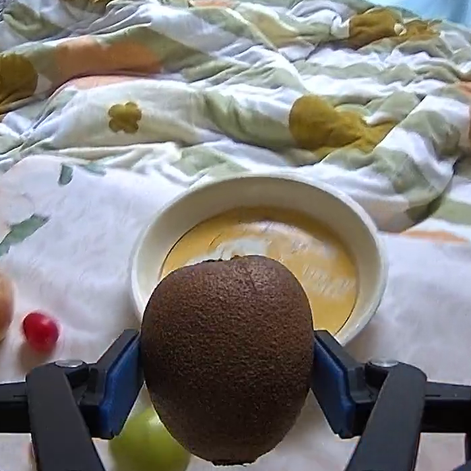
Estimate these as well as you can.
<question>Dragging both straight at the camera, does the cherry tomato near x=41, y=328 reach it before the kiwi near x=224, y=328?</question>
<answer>No</answer>
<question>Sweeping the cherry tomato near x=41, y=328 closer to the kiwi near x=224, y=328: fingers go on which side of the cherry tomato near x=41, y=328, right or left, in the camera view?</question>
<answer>Left</answer>
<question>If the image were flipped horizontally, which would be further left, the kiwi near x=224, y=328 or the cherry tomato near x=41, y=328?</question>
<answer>The kiwi</answer>
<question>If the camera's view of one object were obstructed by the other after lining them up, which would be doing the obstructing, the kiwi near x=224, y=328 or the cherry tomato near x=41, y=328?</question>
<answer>The kiwi</answer>
